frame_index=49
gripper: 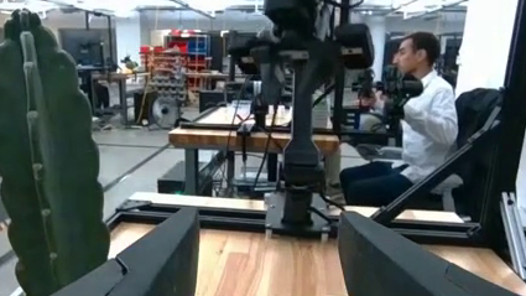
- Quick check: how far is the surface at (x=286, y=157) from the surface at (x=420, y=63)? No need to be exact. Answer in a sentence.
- The surface at (x=286, y=157) and the surface at (x=420, y=63) sit about 174 cm from each other.
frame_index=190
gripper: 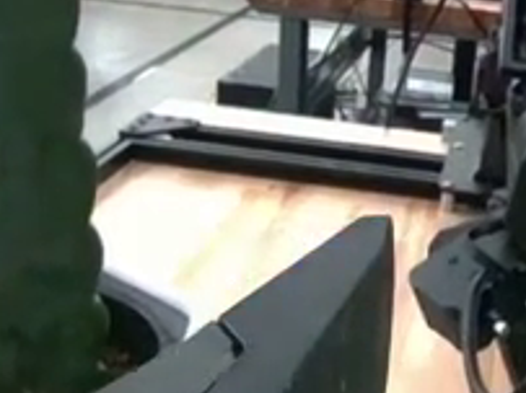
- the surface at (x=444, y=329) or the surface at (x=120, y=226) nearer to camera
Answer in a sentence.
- Looking at the surface at (x=444, y=329) and the surface at (x=120, y=226), what sits nearer the lens is the surface at (x=444, y=329).
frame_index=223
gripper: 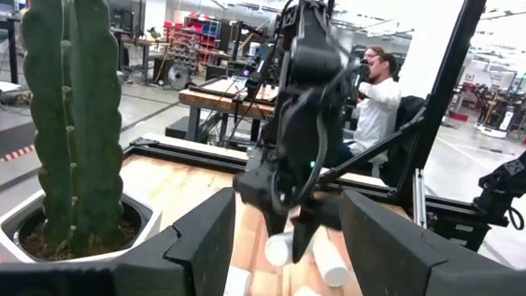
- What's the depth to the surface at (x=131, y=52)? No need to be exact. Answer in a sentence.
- From where the picture was taken, the surface at (x=131, y=52) is about 592 cm away.
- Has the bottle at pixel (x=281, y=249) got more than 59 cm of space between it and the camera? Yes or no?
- no
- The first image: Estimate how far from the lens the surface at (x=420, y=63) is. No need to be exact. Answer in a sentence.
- The camera's distance to the surface at (x=420, y=63) comes out to 224 cm.
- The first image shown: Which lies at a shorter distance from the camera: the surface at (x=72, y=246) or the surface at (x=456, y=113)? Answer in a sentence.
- Between the surface at (x=456, y=113) and the surface at (x=72, y=246), the nearer to the camera turns out to be the surface at (x=72, y=246).
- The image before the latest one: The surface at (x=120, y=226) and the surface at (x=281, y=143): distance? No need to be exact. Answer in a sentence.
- Measured in 3D, the distance from the surface at (x=120, y=226) to the surface at (x=281, y=143) is 21 cm.
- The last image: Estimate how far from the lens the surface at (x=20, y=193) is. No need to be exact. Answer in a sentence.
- The z-distance from the camera to the surface at (x=20, y=193) is 202 cm.
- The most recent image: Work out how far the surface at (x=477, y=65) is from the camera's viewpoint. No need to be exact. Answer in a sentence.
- The surface at (x=477, y=65) has a depth from the camera of 499 cm.
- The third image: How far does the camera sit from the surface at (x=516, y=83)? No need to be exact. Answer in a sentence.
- The estimated depth of the surface at (x=516, y=83) from the camera is 489 cm.
